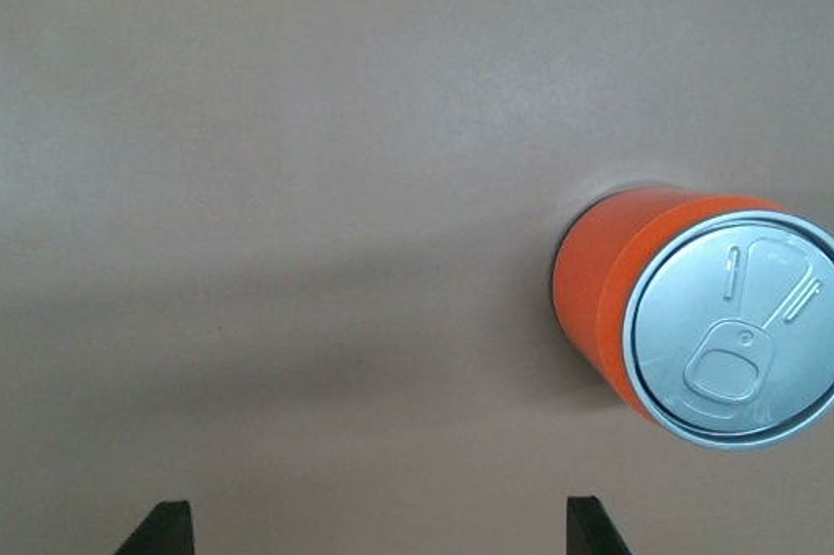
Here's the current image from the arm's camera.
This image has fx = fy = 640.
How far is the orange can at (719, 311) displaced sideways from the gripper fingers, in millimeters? Close to 210 millimeters to the right.
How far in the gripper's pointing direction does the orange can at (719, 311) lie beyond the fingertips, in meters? The orange can at (719, 311): 0.256 meters.
